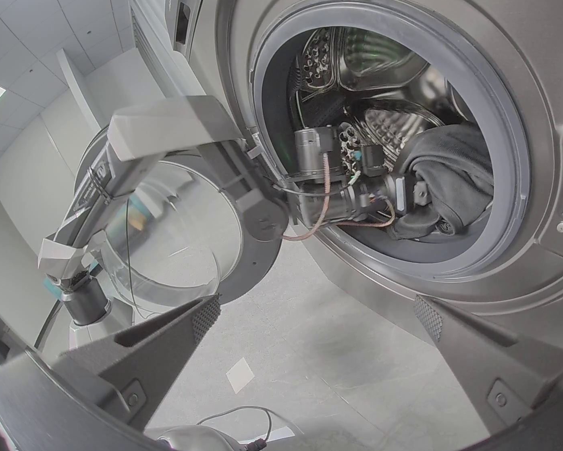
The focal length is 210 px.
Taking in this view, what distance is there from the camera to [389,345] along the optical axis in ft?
1.478

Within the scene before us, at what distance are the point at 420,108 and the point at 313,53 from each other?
26.1 cm

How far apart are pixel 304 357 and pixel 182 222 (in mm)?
479

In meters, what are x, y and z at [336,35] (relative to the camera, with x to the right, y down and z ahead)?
(0.108, -0.406, 0.327)

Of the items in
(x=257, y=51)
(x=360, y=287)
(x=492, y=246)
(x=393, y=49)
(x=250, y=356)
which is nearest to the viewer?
(x=492, y=246)

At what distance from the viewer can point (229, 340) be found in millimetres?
747

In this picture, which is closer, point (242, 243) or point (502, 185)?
point (502, 185)

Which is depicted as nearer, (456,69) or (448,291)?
(456,69)

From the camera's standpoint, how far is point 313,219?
0.829 feet

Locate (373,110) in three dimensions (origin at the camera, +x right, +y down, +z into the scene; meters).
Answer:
(0.217, -0.273, 0.422)

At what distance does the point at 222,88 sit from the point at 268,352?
0.706m

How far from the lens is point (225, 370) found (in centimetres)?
64.9

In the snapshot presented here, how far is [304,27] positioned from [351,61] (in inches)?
14.43

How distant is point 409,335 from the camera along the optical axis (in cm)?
43.5

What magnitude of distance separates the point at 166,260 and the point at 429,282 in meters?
0.491

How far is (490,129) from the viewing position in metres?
0.070

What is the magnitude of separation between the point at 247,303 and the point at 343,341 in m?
0.436

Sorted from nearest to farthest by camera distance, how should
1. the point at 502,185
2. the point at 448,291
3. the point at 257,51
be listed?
the point at 502,185 < the point at 257,51 < the point at 448,291

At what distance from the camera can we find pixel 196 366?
2.365 feet

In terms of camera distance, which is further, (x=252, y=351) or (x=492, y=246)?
(x=252, y=351)

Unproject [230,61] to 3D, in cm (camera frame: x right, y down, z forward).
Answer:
(-7.6, -21.3, 22.7)

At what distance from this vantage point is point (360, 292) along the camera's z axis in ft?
1.677

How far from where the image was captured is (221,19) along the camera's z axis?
16.4cm
